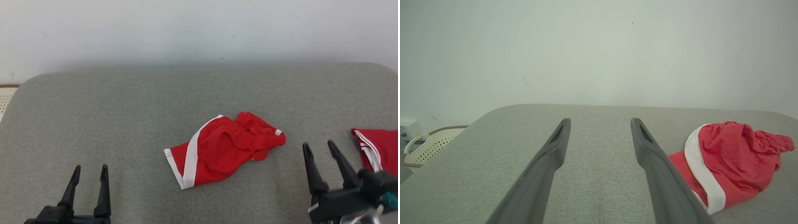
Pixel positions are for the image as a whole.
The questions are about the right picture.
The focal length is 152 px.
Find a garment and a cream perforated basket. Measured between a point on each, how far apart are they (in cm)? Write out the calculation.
Garment: pixel (732, 162), depth ≈ 21.7 cm
Cream perforated basket: pixel (428, 146), depth ≈ 60.1 cm
Offset in the image plane ≈ 91.5 cm
Depth offset = 60.1 - 21.7 = 38.4 cm
Straight-line distance = sqrt(offset in the image plane^2 + depth offset^2) = sqrt(91.5^2 + 38.4^2) = 99.2 cm
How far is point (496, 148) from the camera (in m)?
0.28
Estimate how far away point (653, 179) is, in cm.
6.8
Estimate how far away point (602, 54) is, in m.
0.54
